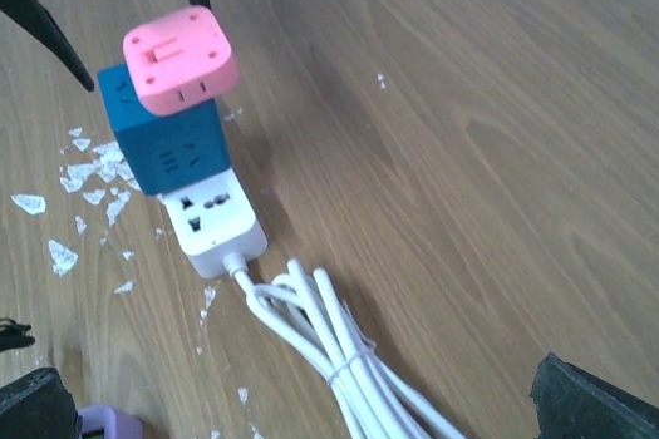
If this photo were flipped upside down, would the pink plastic plug appear below the blue cube-shaped socket block at (176, 149)? Yes
If the pink plastic plug were pushed directly toward the centre of the photo, which way would it move in the image, right or left? Right
From which side should air be blown at the pink plastic plug to move it toward the photo's middle, right or left? Left
Treating the image as a 2D array with row 0 at the bottom, is the blue cube-shaped socket block at (176, 149) in a higher-numbered row than the pink plastic plug? No
